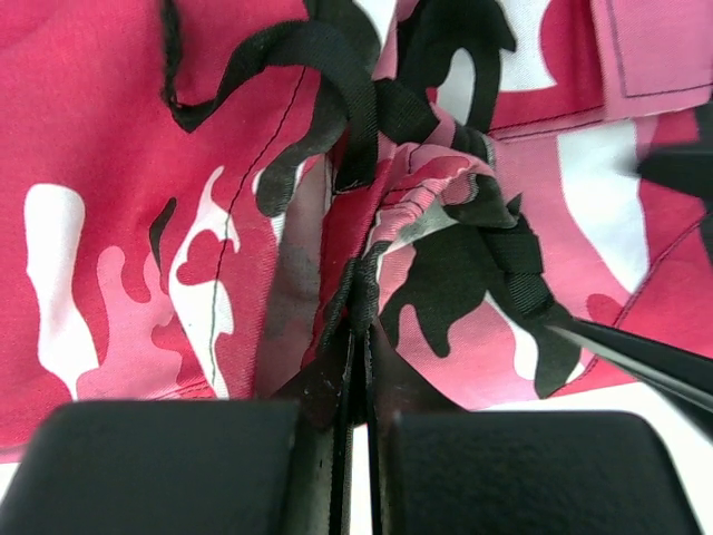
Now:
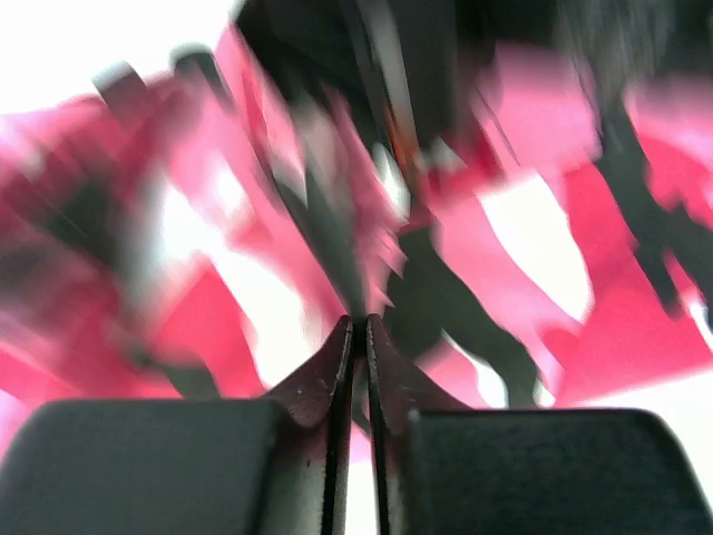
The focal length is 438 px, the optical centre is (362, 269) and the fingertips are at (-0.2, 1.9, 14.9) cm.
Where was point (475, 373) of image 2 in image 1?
[514, 346]
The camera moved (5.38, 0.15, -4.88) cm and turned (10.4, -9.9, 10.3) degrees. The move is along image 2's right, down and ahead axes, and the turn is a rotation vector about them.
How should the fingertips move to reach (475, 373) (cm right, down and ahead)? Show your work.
Same point in image 1: (514, 346)
Lens distortion: small
Without the rotation = (514, 346) rotated by (-10.4, 9.9, -10.3) degrees = (636, 401)
Shift in x = 636 - 475 = 161 px
Pixels from centre = 636 - 362 = 274 px
Depth = (focal length * move right - pixels from centre * move ahead) / shift = (438 * 5.38 - 274 * (-4.88)) / 161 = (2356.44 - (-1337.12)) / 161 = 3693.56 / 161 = 22.9 cm
Right of the camera = (x - centre x) * depth / focal length = (475 - 362) * 22.9 / 438 = 5.9 cm
Down from the camera = (y - centre y) * depth / focal length = (373 - 269) * 22.9 / 438 = 5.4 cm
From the fingertips = (right, down, depth) - fingertips = (5.9, 5.4, 22.9) - (-0.2, 1.9, 14.9) = (6.1, 3.5, 8.0) cm
Would closing now pinch that exact spot? no
